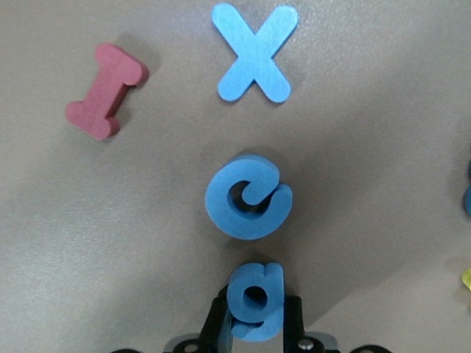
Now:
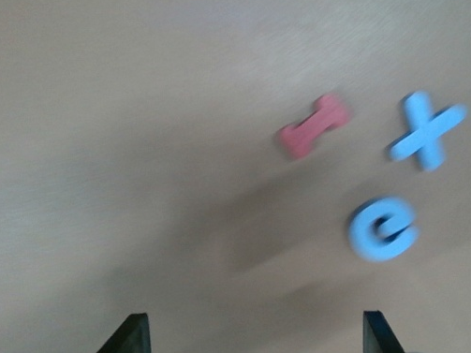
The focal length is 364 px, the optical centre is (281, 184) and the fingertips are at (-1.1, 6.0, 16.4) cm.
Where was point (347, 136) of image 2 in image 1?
[165, 87]
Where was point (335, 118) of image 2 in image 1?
[126, 73]
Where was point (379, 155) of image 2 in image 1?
[215, 100]
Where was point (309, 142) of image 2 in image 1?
[109, 113]
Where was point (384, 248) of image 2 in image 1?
[258, 221]
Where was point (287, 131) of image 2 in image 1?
[73, 108]
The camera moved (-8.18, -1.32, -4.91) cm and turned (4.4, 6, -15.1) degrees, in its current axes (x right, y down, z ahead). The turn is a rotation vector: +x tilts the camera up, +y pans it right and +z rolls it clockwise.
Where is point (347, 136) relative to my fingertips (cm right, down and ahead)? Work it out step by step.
In image 1: (165, 87)
Lens distortion: small
Corrected for the turn = (165, 87) rotated by (-4.4, -6, 15.1) degrees = (151, 81)
Disparity in x = 151 - 347 = -196 px
Pixels from centre = 151 - 281 = -130 px
Depth = (focal length * move right - pixels from centre * move ahead) / disparity = (364 * (-8.18) - (-130) * (-4.91)) / (-196) = (-2977.52 - 638.3) / (-196) = -3615.82 / (-196) = 18.4 cm
Right of the camera = (x - centre x) * depth / focal length = (347 - 281) * 18.4 / 364 = 3.3 cm
Down from the camera = (y - centre y) * depth / focal length = (136 - 184) * 18.4 / 364 = -2.4 cm
Offset = (right, down, depth) - fingertips = (3.3, -2.4, 18.4) - (-1.1, 6.0, 16.4) = (4.4, -8.4, 2.0) cm
Is that point where the fingertips would close? no
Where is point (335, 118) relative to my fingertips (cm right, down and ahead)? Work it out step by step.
In image 1: (126, 73)
Lens distortion: small
Corrected for the turn = (126, 73) rotated by (-4.4, -6, 15.1) degrees = (116, 56)
Disparity in x = 116 - 335 = -219 px
Pixels from centre = 116 - 281 = -165 px
Depth = (focal length * move right - pixels from centre * move ahead) / disparity = (364 * (-8.18) - (-165) * (-4.91)) / (-219) = (-2977.52 - 810.15) / (-219) = -3787.67 / (-219) = 17.3 cm
Right of the camera = (x - centre x) * depth / focal length = (335 - 281) * 17.3 / 364 = 2.6 cm
Down from the camera = (y - centre y) * depth / focal length = (118 - 184) * 17.3 / 364 = -3.1 cm
Offset = (right, down, depth) - fingertips = (2.6, -3.1, 17.3) - (-1.1, 6.0, 16.4) = (3.7, -9.1, 0.9) cm
Is that point where the fingertips would close? no
